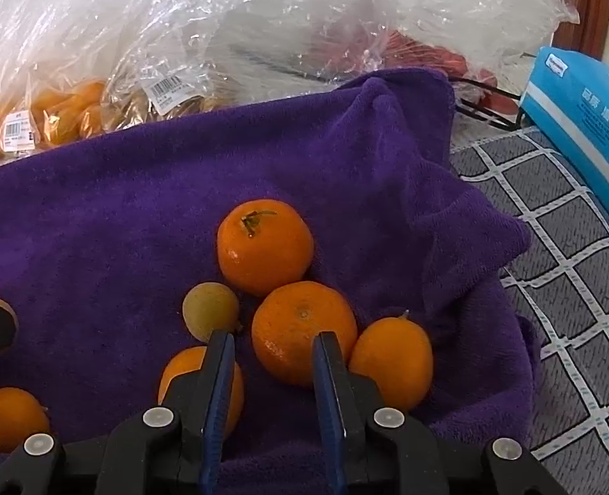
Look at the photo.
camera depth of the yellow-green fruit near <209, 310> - 155 mm
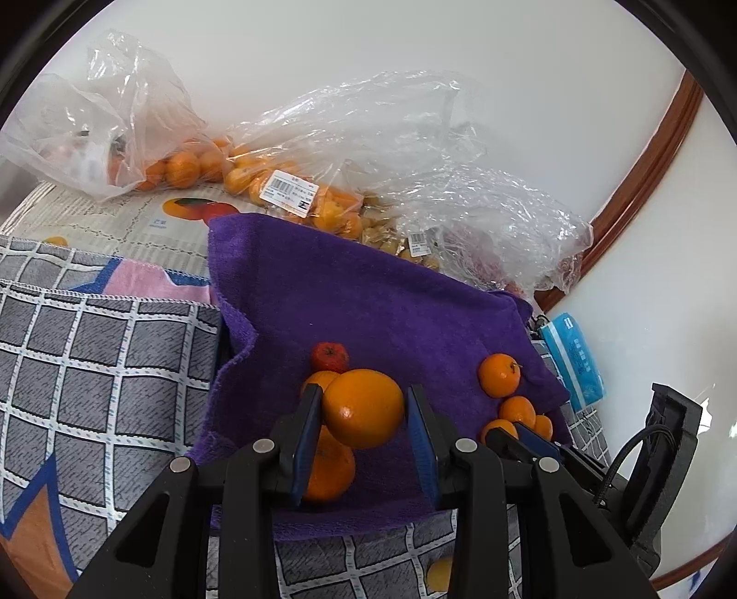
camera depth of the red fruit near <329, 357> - 167 mm
